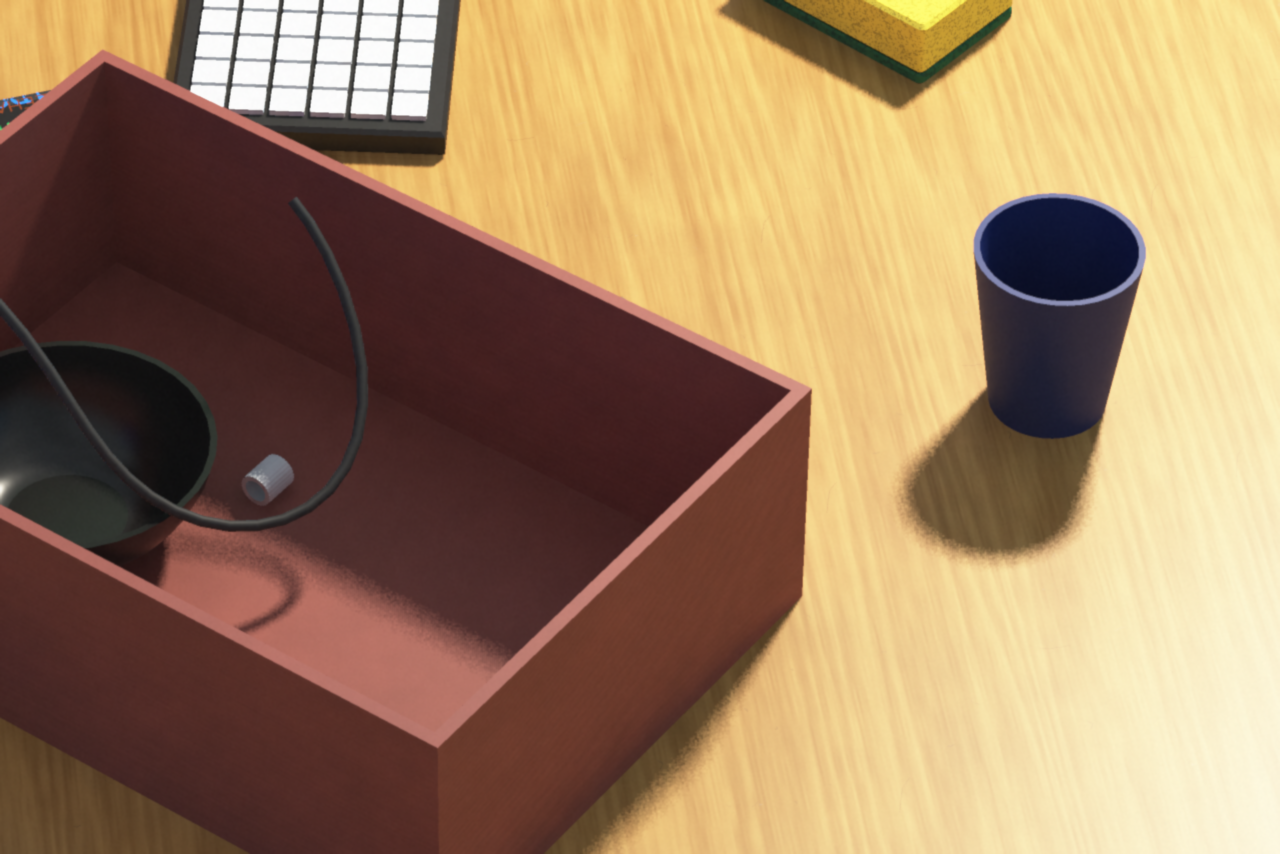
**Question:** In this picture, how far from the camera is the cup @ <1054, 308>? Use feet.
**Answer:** 8.3 ft

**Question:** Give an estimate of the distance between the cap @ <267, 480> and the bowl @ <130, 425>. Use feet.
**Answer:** 0.2 ft

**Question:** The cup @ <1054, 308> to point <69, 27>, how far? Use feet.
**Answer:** 1.8 ft

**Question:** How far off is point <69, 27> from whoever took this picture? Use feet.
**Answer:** 9.2 ft

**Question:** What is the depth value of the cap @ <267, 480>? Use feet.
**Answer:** 8.4 ft

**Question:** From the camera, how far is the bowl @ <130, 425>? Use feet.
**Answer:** 8.5 ft

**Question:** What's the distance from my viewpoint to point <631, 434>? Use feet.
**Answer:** 8.3 ft

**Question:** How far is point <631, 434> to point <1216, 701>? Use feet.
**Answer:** 0.9 ft

